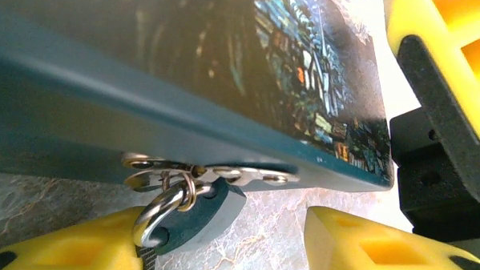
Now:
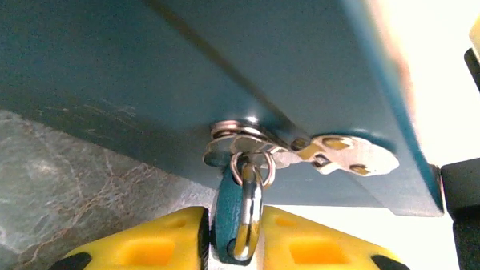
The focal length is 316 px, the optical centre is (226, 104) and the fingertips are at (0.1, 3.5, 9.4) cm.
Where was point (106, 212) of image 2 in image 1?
[72, 186]
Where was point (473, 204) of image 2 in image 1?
[412, 149]
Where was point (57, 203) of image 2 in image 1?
[22, 181]
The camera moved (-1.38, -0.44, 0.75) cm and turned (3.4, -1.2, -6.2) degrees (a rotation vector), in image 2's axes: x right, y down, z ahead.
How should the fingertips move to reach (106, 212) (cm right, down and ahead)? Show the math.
Match in image 1: (72, 186)
Lens distortion: small
Corrected for the turn = (72, 186) rotated by (-3.4, 1.2, 6.2) degrees = (69, 188)
Parallax in x = 69 − 106 = -37 px
Pixels from centre = 69 − 226 = -157 px
Depth = (focal length × move right − pixels from centre × move ahead) ÷ parallax = (316 × (-1.38) − (-157) × 0.75) ÷ (-37) = (-436.08 − (-117.75)) ÷ (-37) = -318.33 ÷ (-37) = 8.6 cm
Right of the camera = (x − centre x) × depth ÷ focal length = (106 − 226) × 8.6 ÷ 316 = -3.3 cm
Down from the camera = (y − centre y) × depth ÷ focal length = (212 − 104) × 8.6 ÷ 316 = 2.9 cm
From the fingertips = (right, down, depth) − fingertips = (-3.3, 2.9, 8.6) − (0.1, 3.5, 9.4) = (-3.4, -0.6, -0.8) cm
Would the fingertips close on that exact spot? maybe
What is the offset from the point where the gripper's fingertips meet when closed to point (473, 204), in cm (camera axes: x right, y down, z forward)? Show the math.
Match in image 1: (412, 149)
Lens distortion: small
Corrected for the turn = (412, 149) rotated by (-3.4, 1.2, 6.2) degrees = (416, 190)
Parallax in x = 416 − 473 = -57 px
Pixels from centre = 416 − 226 = 190 px
Depth = (focal length × move right − pixels from centre × move ahead) ÷ parallax = (316 × (-1.38) − 190 × 0.75) ÷ (-57) = (-436.08 − 142.5) ÷ (-57) = -578.58 ÷ (-57) = 10.2 cm
Right of the camera = (x − centre x) × depth ÷ focal length = (473 − 226) × 10.2 ÷ 316 = 8.0 cm
Down from the camera = (y − centre y) × depth ÷ focal length = (204 − 104) × 10.2 ÷ 316 = 3.2 cm
From the fingertips = (right, down, depth) − fingertips = (8.0, 3.2, 10.2) − (0.1, 3.5, 9.4) = (7.9, -0.3, 0.8) cm
Would the fingertips close on that exact spot? no
